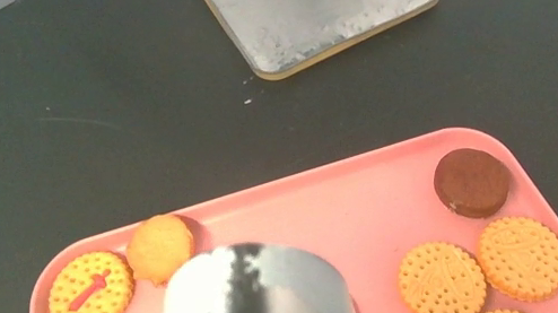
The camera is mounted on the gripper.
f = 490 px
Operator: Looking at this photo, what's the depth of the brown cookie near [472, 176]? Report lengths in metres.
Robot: Roughly 0.299 m.
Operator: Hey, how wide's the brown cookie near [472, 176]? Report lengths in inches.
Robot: About 1.7 in across.
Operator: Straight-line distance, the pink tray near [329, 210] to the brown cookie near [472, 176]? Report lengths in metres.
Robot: That's roughly 0.091 m.
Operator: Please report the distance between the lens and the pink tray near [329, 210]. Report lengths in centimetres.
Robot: 31.0 cm from the camera.
